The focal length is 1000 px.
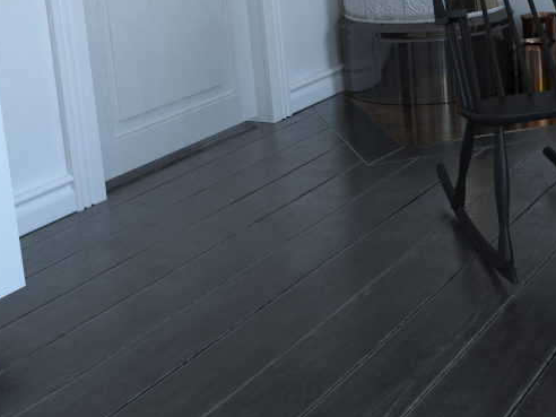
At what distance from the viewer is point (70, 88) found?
3.09m

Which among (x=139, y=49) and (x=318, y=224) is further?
(x=139, y=49)

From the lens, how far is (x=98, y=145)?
3.21 metres

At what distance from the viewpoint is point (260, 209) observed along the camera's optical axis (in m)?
3.03

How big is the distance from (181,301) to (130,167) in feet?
3.55

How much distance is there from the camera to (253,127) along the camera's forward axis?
395cm

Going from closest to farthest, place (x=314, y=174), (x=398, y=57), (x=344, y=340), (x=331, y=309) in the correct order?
(x=344, y=340), (x=331, y=309), (x=314, y=174), (x=398, y=57)

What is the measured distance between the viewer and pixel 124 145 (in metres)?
3.43

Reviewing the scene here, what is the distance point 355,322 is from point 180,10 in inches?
66.3

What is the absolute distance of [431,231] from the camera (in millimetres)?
2728

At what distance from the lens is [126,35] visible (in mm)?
3353

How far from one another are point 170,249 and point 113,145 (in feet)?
2.32

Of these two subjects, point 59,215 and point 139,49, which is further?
point 139,49

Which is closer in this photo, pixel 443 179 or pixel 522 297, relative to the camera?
pixel 522 297

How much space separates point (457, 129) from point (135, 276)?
58.0 inches

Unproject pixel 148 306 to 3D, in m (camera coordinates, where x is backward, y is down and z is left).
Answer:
(-2.47, 0.22, 0.30)

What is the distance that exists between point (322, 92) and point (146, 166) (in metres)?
0.99

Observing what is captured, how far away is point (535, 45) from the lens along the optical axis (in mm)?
4117

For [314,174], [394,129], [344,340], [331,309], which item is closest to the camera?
[344,340]

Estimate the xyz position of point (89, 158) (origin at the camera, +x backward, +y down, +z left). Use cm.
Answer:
(-319, -16, 59)

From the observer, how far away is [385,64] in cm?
402

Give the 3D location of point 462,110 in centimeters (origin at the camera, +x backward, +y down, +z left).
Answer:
(-251, -24, -47)

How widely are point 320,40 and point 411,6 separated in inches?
19.1
